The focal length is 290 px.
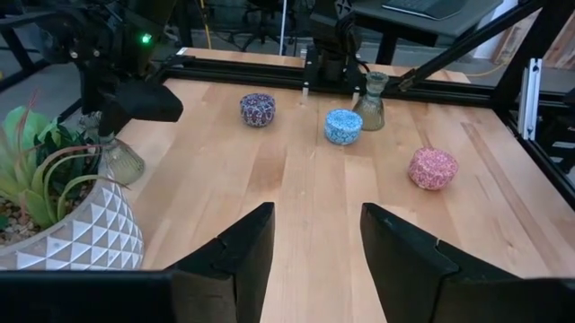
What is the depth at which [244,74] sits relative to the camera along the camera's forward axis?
2.176 ft

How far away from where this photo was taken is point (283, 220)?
38.2cm

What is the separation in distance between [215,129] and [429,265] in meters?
0.494

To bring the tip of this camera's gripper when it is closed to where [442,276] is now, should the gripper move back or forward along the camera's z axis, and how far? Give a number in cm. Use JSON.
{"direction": "back", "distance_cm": 5.1}

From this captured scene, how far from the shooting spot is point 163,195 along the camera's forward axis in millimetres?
401

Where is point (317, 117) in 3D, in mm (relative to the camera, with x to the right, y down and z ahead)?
(53, -91, 567)

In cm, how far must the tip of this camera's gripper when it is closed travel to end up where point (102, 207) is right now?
21.6

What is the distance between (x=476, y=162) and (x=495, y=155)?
1.99 inches

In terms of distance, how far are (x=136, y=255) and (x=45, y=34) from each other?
226mm

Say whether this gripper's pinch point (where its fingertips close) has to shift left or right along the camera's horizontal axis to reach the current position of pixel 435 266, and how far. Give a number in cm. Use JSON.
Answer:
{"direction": "right", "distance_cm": 2.1}

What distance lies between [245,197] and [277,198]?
0.044m

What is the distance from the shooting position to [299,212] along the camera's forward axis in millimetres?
394

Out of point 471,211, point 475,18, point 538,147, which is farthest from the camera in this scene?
point 475,18

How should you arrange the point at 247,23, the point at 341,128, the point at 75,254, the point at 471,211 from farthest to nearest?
1. the point at 247,23
2. the point at 341,128
3. the point at 471,211
4. the point at 75,254

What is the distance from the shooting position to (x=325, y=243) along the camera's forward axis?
36.1 centimetres

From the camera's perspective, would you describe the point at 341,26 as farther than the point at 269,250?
Yes

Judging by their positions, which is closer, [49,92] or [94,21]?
[94,21]

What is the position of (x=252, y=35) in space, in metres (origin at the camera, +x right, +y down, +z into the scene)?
(-0.416, -1.408, 3.152)

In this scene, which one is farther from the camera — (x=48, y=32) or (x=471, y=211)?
(x=471, y=211)

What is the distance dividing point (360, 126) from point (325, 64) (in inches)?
7.89

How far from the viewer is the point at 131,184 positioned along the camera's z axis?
41.4 cm

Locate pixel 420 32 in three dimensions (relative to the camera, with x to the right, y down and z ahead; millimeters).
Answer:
(391, -396, 865)

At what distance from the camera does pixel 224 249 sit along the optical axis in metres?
0.068

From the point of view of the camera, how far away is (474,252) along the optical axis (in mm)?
363

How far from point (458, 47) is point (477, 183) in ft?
0.923

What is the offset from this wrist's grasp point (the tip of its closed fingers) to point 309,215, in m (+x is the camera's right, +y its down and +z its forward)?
(0.016, 0.049, 0.282)

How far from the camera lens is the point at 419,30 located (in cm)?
86.5
